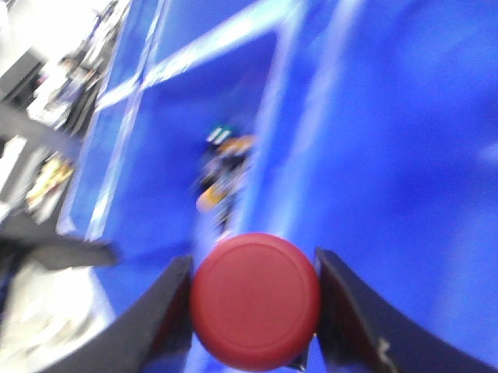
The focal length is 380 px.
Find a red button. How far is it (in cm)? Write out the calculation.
Position in the image: (254, 295)
Endpoints: (191, 301), (319, 301)
Span in pixels = 319 − 191 = 128 px
Physical span ≈ 3.3 cm
Depth = focal length × physical span / span in pixels = 380 × 3.3 / 128 = 9.8 cm
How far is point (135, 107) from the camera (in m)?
0.612
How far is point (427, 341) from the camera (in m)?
0.069
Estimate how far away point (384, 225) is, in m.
0.236
